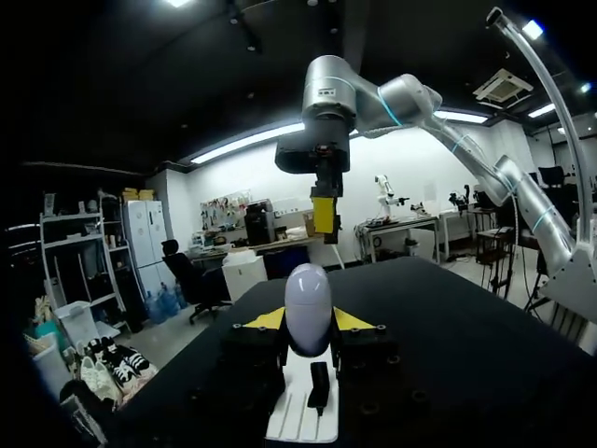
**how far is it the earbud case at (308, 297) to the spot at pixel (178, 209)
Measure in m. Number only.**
4.07

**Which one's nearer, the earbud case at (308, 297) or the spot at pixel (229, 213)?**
earbud case at (308, 297)

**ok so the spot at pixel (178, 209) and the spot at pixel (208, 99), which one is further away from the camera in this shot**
spot at pixel (178, 209)

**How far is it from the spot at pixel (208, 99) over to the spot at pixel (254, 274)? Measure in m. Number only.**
2.91

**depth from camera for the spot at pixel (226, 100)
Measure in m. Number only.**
2.50

